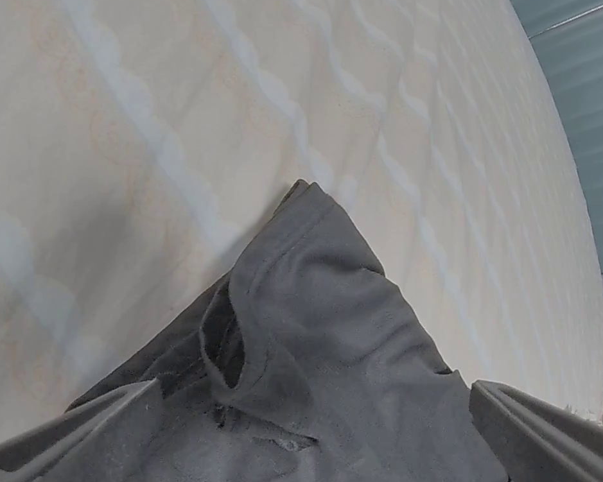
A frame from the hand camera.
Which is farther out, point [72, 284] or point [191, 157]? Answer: The more distant is point [191, 157].
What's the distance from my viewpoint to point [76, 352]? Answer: Roughly 0.111 metres.
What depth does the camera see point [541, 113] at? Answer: It's about 0.693 metres away.
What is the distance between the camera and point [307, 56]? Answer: It's roughly 0.208 metres from the lens.
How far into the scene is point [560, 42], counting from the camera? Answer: I'd say 0.981 metres.
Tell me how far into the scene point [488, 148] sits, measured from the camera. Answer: Depth: 0.382 metres.
